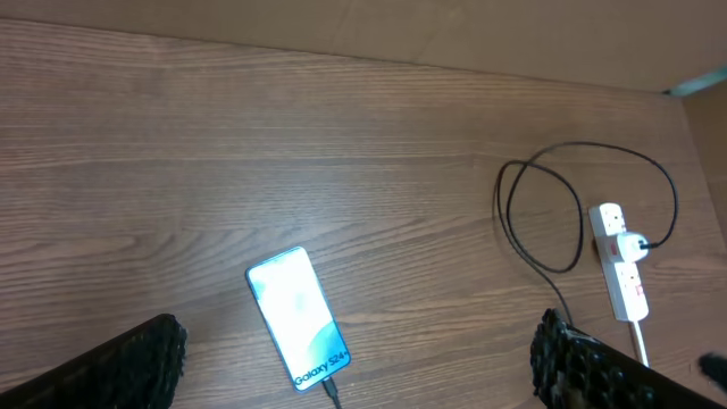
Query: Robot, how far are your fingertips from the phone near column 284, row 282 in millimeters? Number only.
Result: 371
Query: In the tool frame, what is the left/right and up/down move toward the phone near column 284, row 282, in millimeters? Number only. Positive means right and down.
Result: (-97, 210)
